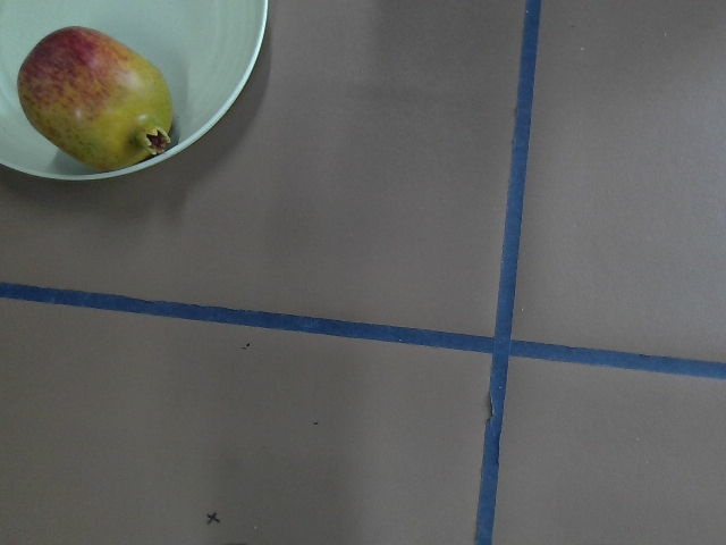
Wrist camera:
What distance is there between the surface at (361, 48) and the surface at (430, 501)?
a: 295 mm
b: 178 mm
a
At what distance from the camera does the surface at (540, 237) appear?
a: 566 mm
b: 335 mm
b
What is the Euclidean distance between the surface at (529, 219) and the surface at (647, 27)?
a: 95 mm
b: 152 mm
b
Estimate the distance from the camera to the surface at (584, 67).
a: 50 mm
b: 95 mm
c: 180 mm
d: 344 mm
d
The surface at (529, 219) closer than 200 mm to the lens?
a: Yes
b: No
b
Judge whether the surface at (430, 501) lies more than 600 mm away from the camera.
a: Yes
b: No
b
